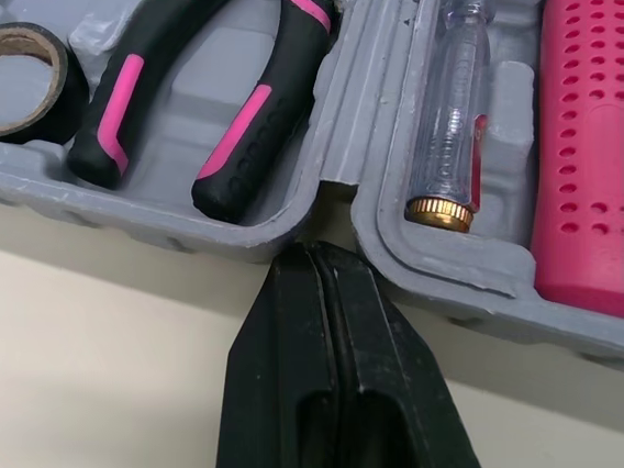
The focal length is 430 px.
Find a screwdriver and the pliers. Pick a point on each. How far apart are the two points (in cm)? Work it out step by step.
Screwdriver: at (449, 113), depth ~ 9.6 cm
Pliers: at (249, 134), depth ~ 9.1 cm
Difference across the image ~ 4.5 cm
Depth difference = 9.6 - 9.1 = 0.5 cm
Straight-line distance = sqrt(difference across the image**2 + depth difference**2) = sqrt(4.5**2 + 0.5**2) = 4.5 cm
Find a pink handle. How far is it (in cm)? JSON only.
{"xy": [580, 134], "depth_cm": 8.8}
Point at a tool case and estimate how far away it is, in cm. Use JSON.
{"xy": [196, 227], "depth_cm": 8.2}
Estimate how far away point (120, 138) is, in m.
0.098
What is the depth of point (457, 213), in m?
0.084
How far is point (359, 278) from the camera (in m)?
0.078
